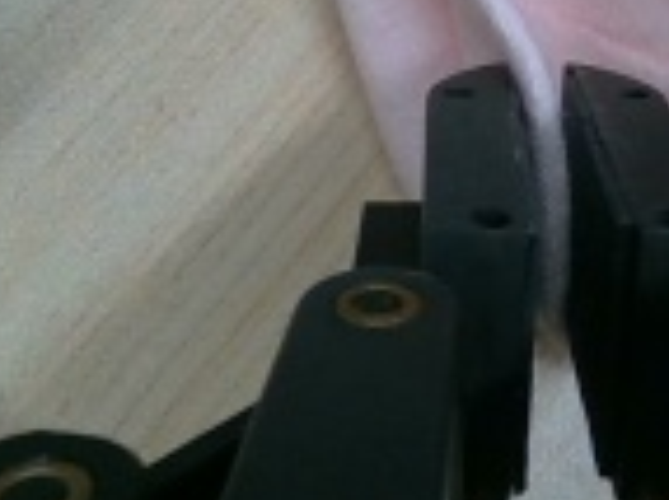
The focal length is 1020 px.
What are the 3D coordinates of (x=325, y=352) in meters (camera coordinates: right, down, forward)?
(0.000, 0.006, 0.063)

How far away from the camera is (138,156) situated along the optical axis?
11.1cm

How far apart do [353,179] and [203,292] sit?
0.02 metres

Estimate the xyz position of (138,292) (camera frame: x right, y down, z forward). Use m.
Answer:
(-0.020, 0.004, 0.109)

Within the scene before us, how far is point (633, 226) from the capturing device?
0.233 ft

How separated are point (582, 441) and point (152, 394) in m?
0.05

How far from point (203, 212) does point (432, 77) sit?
0.03 m

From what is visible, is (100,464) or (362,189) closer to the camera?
(100,464)

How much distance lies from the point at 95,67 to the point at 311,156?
25mm

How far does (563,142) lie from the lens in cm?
9.4

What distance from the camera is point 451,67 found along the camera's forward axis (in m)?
0.10

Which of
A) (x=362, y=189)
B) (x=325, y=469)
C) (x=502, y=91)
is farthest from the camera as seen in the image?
(x=362, y=189)

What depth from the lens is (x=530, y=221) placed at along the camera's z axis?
0.07m

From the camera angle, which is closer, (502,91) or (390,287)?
(390,287)

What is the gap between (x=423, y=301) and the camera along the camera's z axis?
0.07 m

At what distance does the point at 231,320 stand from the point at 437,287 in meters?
0.05

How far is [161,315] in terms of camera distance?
0.358 ft

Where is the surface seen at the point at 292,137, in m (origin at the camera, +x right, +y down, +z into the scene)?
(-0.004, -0.013, 0.114)

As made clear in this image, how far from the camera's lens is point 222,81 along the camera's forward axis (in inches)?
4.48

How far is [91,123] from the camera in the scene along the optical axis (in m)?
0.11

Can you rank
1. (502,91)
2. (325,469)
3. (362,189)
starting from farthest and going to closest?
(362,189)
(502,91)
(325,469)

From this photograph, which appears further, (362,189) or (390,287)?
(362,189)
